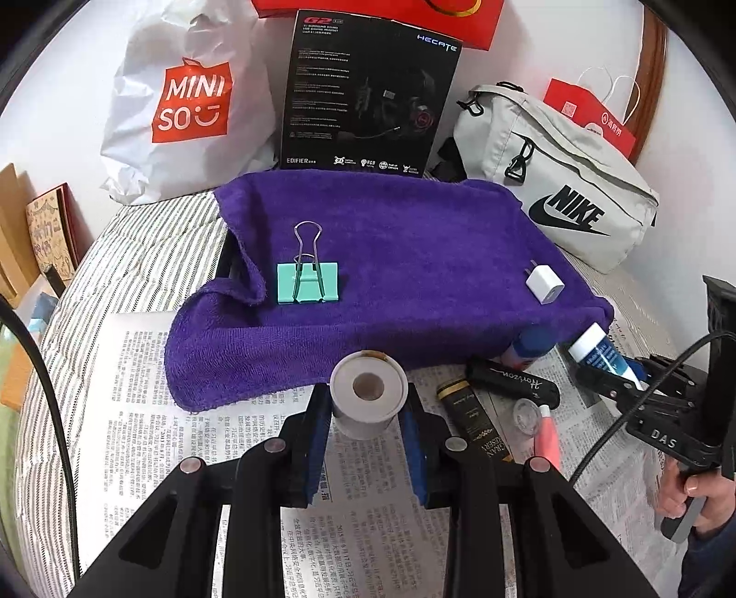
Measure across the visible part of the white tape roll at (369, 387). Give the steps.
Real size ≈ 2.8 cm
Edges: (332, 398), (407, 390)
Apparent size = sqrt((407 - 332)^2 + (398 - 390)^2) = 75 px
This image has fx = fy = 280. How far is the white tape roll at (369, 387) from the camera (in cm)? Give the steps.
Depth = focal length * real size / apparent size = 280 * 2.8 / 75 = 10.5 cm
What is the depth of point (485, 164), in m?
0.323
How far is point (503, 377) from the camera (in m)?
0.168
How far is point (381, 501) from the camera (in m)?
0.121
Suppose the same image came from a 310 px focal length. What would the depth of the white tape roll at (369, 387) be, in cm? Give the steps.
Depth = focal length * real size / apparent size = 310 * 2.8 / 75 = 11.6 cm
